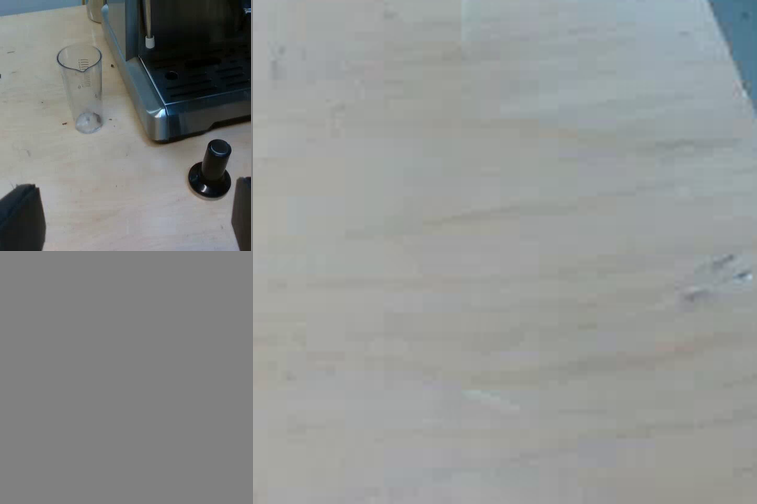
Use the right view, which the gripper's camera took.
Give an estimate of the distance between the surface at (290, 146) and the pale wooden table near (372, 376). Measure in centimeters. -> ~6cm.
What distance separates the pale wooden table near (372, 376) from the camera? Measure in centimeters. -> ~31cm.
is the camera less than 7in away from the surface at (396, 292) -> No.
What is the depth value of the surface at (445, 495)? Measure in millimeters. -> ~293mm.
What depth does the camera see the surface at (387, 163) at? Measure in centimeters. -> ~34cm.
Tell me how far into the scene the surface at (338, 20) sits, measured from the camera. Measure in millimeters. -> ~360mm.
